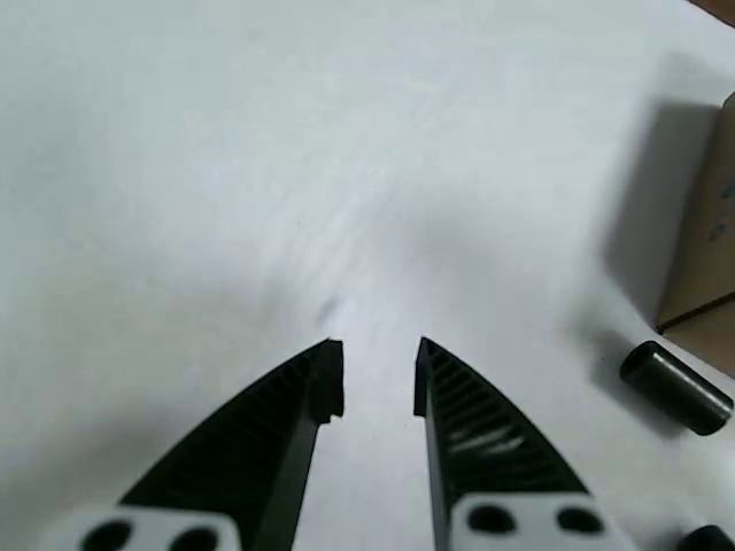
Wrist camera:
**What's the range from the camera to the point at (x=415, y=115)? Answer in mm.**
Roughly 229 mm.

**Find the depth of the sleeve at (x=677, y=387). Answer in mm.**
About 184 mm from the camera.

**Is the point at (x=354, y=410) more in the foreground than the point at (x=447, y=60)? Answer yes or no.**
yes

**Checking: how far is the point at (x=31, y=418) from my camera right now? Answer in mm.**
150 mm.

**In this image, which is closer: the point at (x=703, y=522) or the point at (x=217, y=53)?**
The point at (x=703, y=522) is closer to the camera.

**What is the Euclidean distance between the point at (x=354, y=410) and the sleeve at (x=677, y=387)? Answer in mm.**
115 mm

